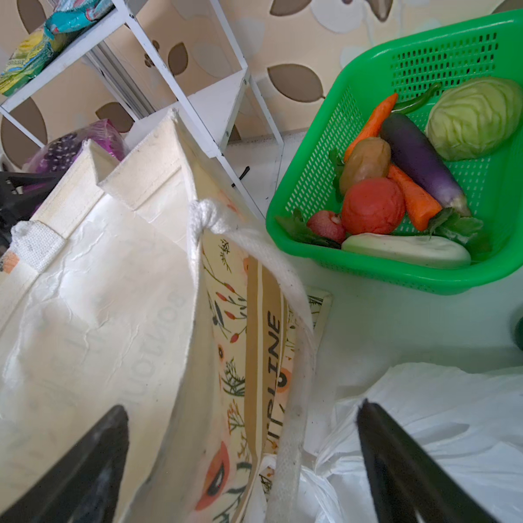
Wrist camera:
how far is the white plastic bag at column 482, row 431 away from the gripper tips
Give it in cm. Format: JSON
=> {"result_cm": 24.9}
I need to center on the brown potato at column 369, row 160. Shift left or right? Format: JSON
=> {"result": "right"}
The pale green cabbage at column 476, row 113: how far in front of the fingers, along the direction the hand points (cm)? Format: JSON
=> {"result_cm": 29.6}
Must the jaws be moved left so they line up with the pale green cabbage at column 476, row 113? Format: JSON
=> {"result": false}
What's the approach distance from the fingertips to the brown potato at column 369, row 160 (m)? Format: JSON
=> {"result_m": 0.345}
